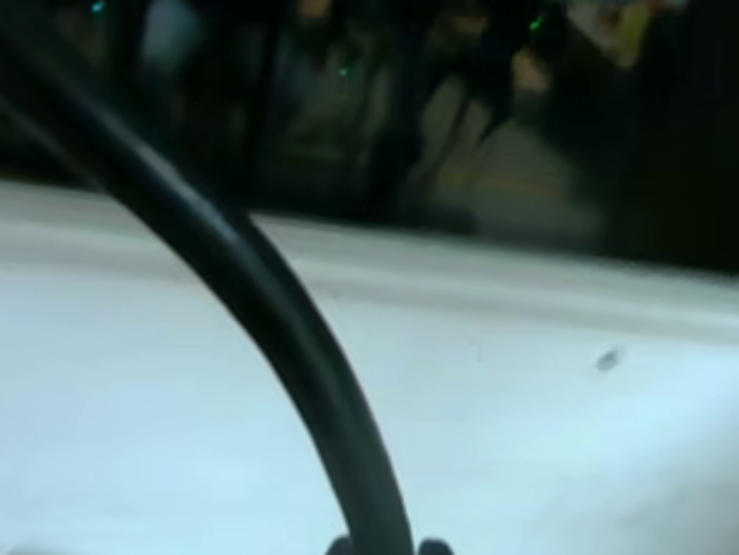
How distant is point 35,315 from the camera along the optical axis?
556 mm

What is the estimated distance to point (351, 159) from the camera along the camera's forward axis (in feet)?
1.921

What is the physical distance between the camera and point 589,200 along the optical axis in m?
0.624

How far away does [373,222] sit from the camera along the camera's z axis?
61.5cm

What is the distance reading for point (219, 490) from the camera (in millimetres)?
671

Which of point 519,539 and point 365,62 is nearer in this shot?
point 365,62

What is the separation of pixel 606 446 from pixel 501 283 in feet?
0.725

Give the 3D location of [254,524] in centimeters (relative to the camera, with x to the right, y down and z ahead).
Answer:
(-10.2, 21.9, 69.9)

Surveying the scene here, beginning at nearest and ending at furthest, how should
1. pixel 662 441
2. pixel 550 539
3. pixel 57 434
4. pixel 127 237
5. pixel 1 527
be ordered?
pixel 127 237 → pixel 57 434 → pixel 1 527 → pixel 662 441 → pixel 550 539

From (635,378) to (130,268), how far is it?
423 mm

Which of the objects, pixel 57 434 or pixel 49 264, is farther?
pixel 57 434

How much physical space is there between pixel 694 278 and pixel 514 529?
29.4cm

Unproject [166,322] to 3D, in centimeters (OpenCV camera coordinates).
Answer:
(-14.5, 3.3, 57.4)

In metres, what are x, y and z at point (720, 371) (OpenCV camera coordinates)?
(0.311, 0.083, 0.682)

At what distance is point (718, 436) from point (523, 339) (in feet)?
0.824

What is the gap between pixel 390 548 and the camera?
82 mm

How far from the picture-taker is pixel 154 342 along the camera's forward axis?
0.581 meters

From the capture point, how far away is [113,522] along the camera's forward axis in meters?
0.671

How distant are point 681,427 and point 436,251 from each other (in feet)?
1.003

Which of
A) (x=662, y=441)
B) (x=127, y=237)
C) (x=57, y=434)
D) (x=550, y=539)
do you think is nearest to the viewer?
(x=127, y=237)

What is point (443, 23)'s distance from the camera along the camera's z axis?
0.542 m

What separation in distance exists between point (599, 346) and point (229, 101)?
0.351 m
